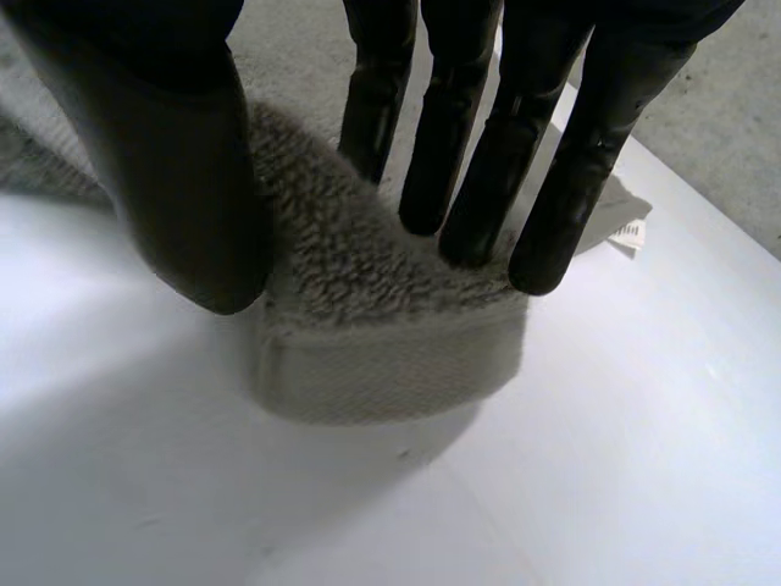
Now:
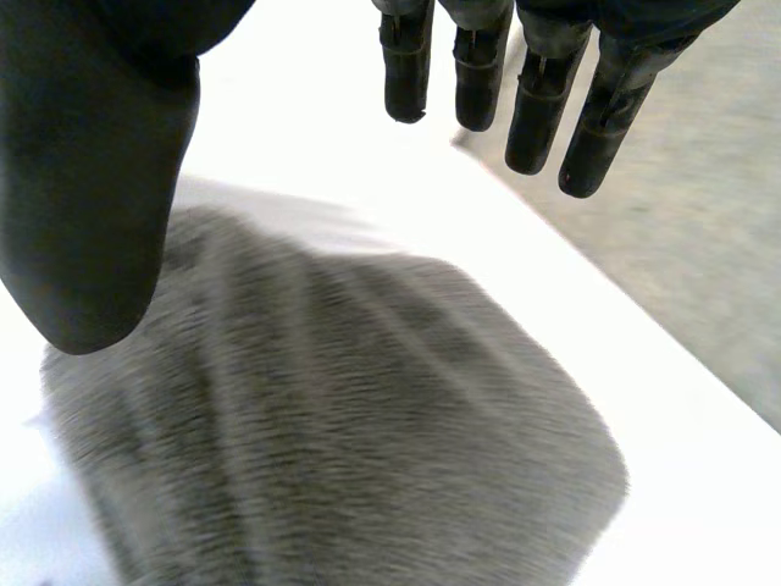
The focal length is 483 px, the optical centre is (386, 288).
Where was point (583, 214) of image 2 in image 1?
out of view
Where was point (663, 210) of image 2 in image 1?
out of view
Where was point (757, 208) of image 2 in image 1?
out of view
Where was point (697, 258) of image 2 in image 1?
out of view
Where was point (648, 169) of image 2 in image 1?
out of view
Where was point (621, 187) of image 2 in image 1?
out of view
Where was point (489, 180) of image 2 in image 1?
out of view
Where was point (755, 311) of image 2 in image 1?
out of view
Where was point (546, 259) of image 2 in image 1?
out of view
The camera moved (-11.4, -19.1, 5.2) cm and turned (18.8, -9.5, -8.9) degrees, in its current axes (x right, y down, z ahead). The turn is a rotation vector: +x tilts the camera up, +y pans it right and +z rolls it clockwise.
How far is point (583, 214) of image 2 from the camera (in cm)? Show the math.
In image 1: out of view, so can't triangulate
Depth by eye ≈ 73.1 cm
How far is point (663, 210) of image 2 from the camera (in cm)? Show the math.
In image 1: out of view, so can't triangulate
Depth by eye ≈ 64.6 cm
